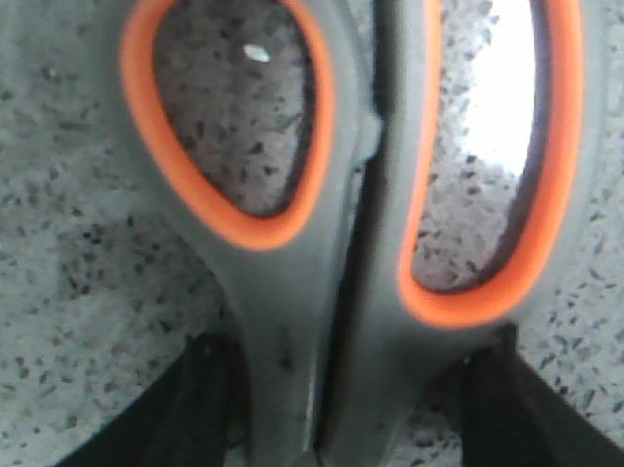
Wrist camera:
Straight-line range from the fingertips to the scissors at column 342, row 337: 0.009 m.
